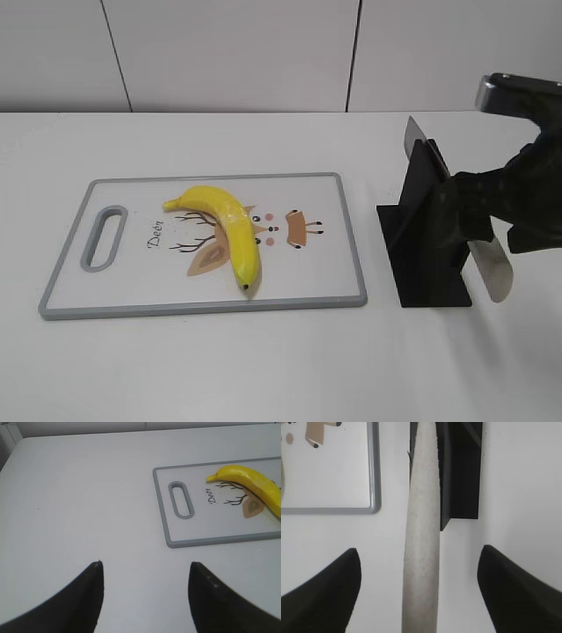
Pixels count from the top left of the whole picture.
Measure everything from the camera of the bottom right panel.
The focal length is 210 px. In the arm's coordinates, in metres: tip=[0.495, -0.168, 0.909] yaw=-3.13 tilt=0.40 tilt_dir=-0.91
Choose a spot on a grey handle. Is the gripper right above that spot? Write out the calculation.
Grey handle: pixel (422, 531)
Where the gripper would land: (420, 564)
Gap right in the picture ~ 0.003 m
Gap up in the picture ~ 0.020 m
Picture right, in the arm's axes = (cos(yaw), sin(yaw)) = (cos(-3.13), sin(-3.13)) = (-1.000, -0.012)
Picture up, in the arm's axes = (-sin(yaw), cos(yaw)) = (0.012, -1.000)
Move = gap right * picture right + gap up * picture up = 0.003 * (-1.000, -0.012) + 0.020 * (0.012, -1.000) = (-0.003, -0.020) m
Target = tip + move = (0.495, -0.168) + (-0.003, -0.020) = (0.492, -0.188) m
Distance to move = sqrt((-0.003)**2 + (-0.020)**2) = 0.02022 m
Lined up (within 0.02 m)? 0.02022 >= 0.02, so no
